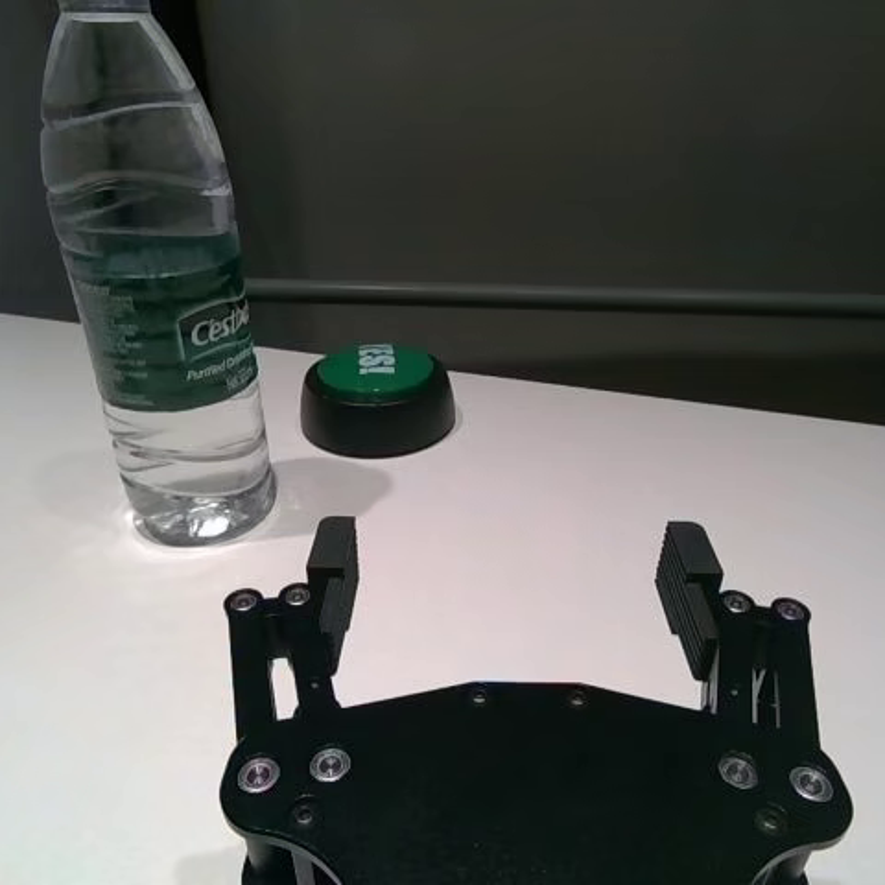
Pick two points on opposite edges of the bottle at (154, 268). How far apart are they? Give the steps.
Physical span ≈ 6.0 cm
Edge pixels: (72, 287), (241, 250)
Apparent span = √((241 − 72)² + (287 − 250)²) = 173 px
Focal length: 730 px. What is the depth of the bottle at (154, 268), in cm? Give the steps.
Distance from the camera = focal length × physical span / apparent span = 730 × 6.0 / 173 = 25.3 cm
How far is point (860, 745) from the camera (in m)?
0.222
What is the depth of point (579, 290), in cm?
70.2
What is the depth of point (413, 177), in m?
0.823
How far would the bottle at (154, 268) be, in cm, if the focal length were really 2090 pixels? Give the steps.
Distance from the camera = focal length × physical span / apparent span = 2090 × 6.0 / 173 = 72.5 cm
